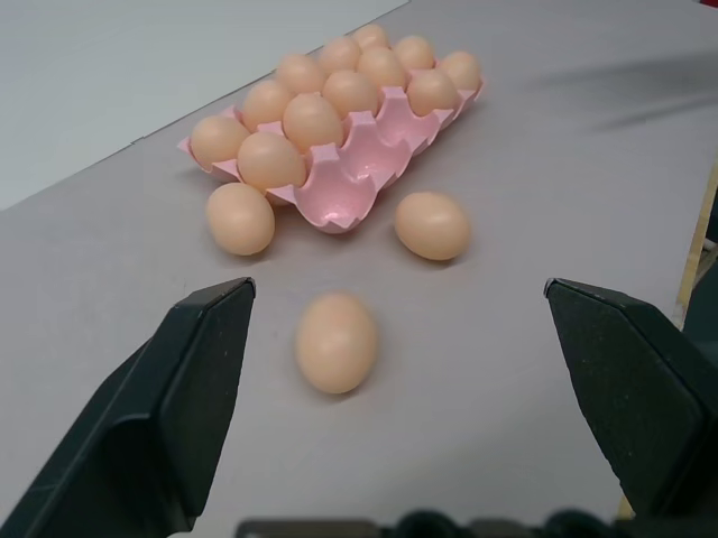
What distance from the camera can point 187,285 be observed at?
248 mm

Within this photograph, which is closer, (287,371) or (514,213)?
(287,371)

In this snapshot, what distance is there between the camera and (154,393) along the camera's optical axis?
0.199ft

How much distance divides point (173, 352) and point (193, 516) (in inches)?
1.04

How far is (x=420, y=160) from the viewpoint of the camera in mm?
334

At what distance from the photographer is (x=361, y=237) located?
0.278 m

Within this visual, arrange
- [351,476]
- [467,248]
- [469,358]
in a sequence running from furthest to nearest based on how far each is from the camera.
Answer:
[467,248]
[469,358]
[351,476]

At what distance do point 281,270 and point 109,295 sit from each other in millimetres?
95

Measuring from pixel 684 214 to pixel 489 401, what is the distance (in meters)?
0.218

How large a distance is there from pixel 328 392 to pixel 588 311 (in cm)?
14.4

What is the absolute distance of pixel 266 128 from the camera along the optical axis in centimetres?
29.4

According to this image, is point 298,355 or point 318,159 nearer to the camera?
point 298,355

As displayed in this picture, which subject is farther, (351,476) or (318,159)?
(318,159)

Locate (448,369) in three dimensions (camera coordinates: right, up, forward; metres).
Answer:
(0.044, -0.049, 0.218)

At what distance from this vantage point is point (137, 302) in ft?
0.789

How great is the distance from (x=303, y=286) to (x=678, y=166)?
0.310 m

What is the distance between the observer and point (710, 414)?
58mm

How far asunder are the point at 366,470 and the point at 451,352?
0.238 ft

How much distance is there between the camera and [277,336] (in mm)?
228

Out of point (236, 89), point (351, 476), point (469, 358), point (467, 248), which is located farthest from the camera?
point (236, 89)

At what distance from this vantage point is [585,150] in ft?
1.148

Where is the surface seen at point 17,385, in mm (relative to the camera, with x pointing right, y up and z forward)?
(-163, -55, 208)

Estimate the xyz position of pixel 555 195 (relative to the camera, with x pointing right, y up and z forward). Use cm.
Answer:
(13.9, 5.3, 31.2)
